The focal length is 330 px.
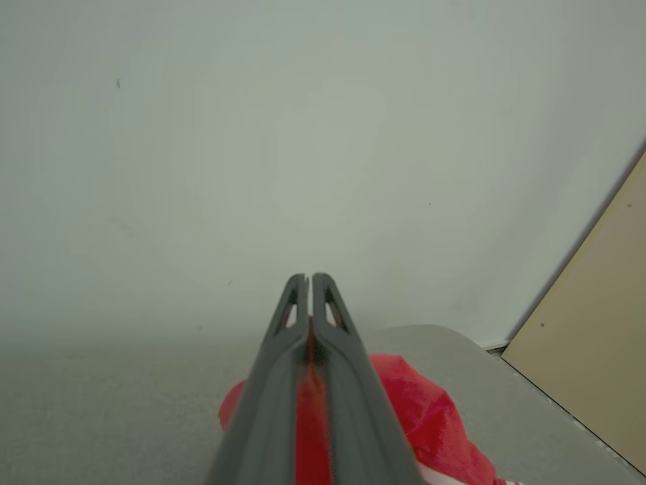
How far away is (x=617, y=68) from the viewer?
2.616 ft

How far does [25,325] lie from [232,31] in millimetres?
459

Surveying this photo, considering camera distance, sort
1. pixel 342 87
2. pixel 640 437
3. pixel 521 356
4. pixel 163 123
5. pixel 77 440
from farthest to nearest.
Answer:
pixel 521 356 → pixel 640 437 → pixel 342 87 → pixel 163 123 → pixel 77 440

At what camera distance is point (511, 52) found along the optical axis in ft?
1.959

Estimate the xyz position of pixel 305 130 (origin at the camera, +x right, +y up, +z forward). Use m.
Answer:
(-0.025, 0.162, 0.473)

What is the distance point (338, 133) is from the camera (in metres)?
0.502

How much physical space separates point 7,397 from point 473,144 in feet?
2.552

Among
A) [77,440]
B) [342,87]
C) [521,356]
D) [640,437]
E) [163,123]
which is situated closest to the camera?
[77,440]

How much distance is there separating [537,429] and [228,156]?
59.7 cm

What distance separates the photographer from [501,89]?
63.2 centimetres

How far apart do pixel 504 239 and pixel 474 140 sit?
38.1 centimetres

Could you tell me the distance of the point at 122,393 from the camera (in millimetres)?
306

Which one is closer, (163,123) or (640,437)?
(163,123)

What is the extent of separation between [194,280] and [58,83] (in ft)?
1.005

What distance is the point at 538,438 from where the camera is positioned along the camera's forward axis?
0.486 metres

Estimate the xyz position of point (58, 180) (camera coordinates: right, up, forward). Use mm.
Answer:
(-300, 70, 350)

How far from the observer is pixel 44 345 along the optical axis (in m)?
0.433

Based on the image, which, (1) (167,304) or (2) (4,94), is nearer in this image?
(2) (4,94)

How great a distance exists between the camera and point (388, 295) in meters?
0.802

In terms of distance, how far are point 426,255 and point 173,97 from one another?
0.627 m

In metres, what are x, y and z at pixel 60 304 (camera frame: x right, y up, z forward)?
(-0.352, -0.083, 0.417)

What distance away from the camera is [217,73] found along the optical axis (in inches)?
14.85

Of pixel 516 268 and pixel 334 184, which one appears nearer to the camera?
pixel 334 184
